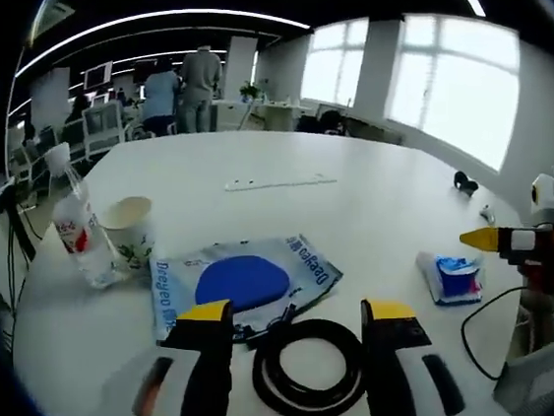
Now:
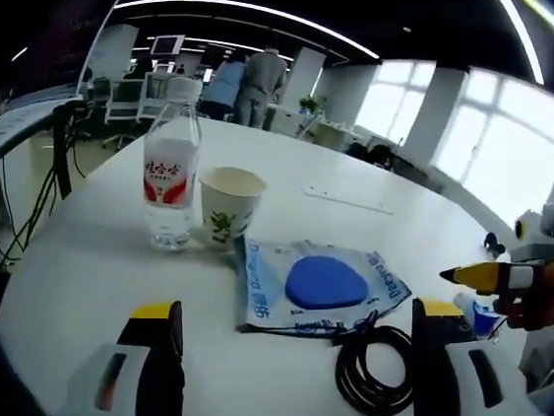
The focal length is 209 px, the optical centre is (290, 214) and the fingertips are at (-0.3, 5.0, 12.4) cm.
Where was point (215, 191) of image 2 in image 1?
[109, 229]
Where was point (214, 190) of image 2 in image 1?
[107, 229]
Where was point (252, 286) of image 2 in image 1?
[162, 304]
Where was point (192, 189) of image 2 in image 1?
[96, 233]
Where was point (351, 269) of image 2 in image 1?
[268, 262]
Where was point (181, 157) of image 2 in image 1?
[74, 212]
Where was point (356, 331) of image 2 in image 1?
[268, 333]
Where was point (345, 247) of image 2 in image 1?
[263, 239]
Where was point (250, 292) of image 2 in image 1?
[159, 310]
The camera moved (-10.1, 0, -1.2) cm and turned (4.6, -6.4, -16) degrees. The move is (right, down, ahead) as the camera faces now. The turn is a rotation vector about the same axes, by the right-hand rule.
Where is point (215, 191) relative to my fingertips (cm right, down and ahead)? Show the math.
Match in image 1: (109, 229)
Lens distortion: too large to triangulate
Depth ≈ 19.1 cm
Right of the camera ≈ -7.2 cm
Down from the camera ≈ -2.2 cm
From the fingertips = (right, down, depth) − fingertips = (-7.2, -2.2, 19.1) − (-0.3, 5.0, 12.4) = (-6.9, -7.2, 6.7) cm
Between the fingers? no
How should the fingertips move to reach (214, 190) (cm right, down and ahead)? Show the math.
Match in image 1: (107, 229)
Lens distortion: too large to triangulate
Depth ≈ 19.1 cm
Right of the camera ≈ -7.4 cm
Down from the camera ≈ -2.3 cm
From the fingertips = (right, down, depth) − fingertips = (-7.4, -2.3, 19.1) − (-0.3, 5.0, 12.4) = (-7.1, -7.3, 6.7) cm
Between the fingers? no
